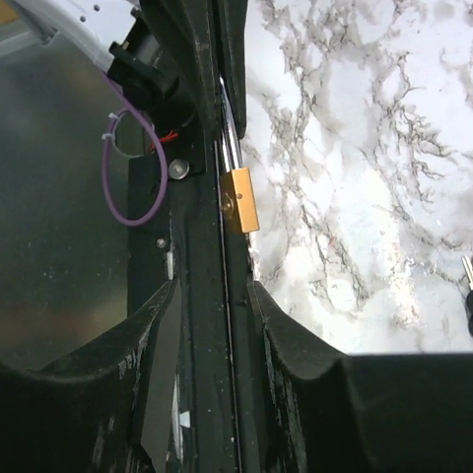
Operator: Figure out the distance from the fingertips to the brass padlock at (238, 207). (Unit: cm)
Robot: I estimate 3 centimeters.
